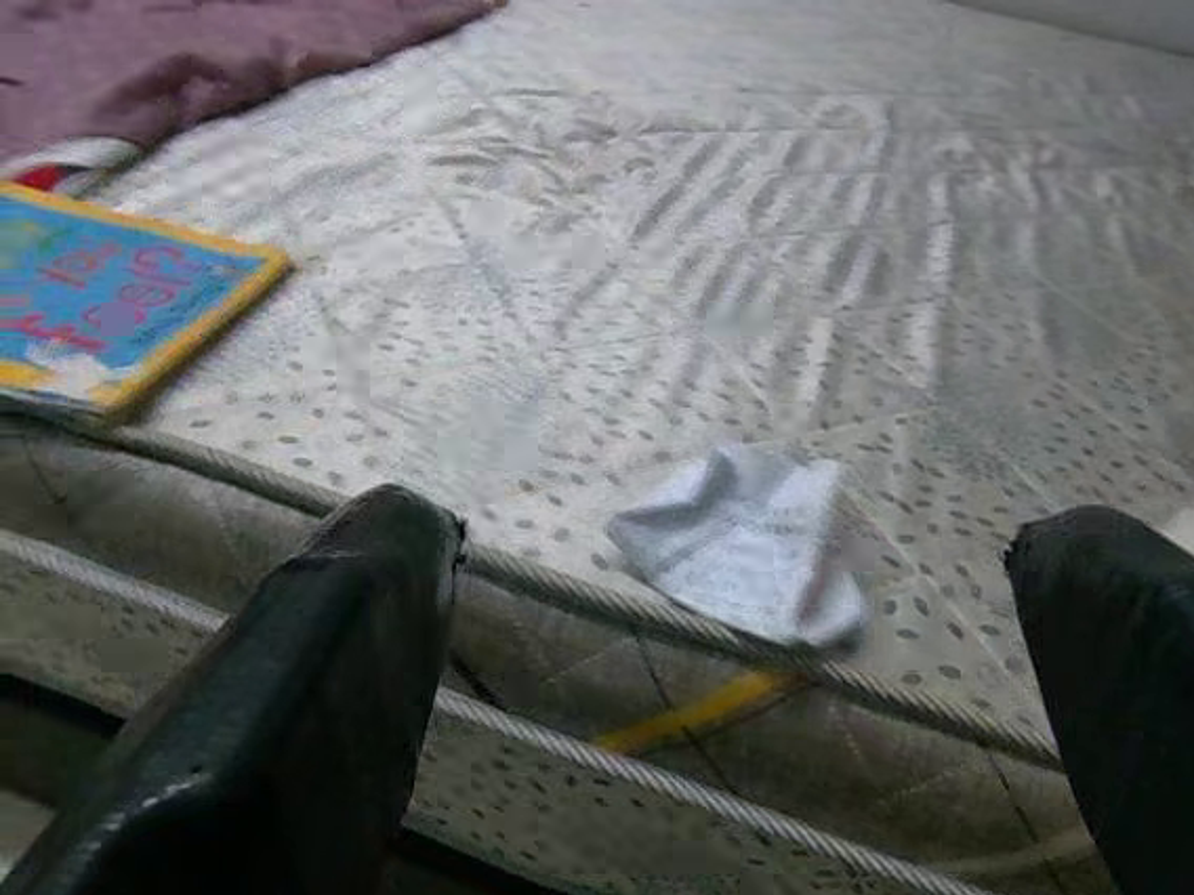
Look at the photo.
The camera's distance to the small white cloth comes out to 14.1 inches.
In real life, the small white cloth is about 4.7 inches long.
